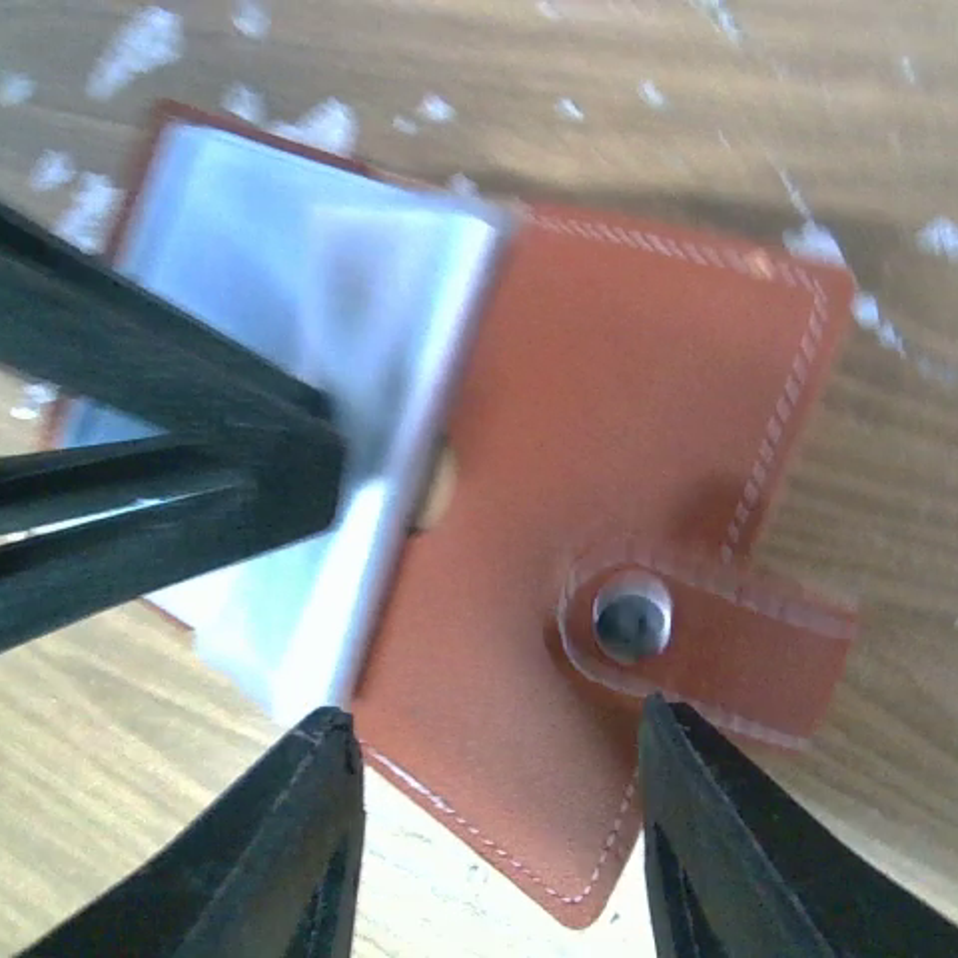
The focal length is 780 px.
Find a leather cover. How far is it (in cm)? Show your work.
Location: (647, 364)
Endpoints: (453, 831), (698, 232)
Apparent size = sqrt((698 - 453)^2 + (831 - 232)^2) = 647 px
True size ≈ 10.6 cm
Distance from the camera = focal length * true size / apparent size = 780 * 10.6 / 647 = 12.8 cm
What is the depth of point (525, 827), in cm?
12.5
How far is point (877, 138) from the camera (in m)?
0.128
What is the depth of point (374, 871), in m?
0.153
